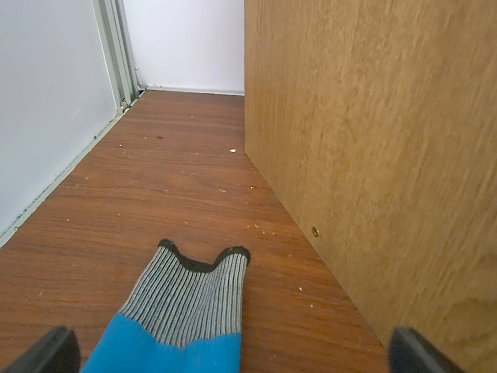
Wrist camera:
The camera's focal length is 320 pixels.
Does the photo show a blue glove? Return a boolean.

true

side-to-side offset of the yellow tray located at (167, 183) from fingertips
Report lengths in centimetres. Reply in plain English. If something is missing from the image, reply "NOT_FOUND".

NOT_FOUND

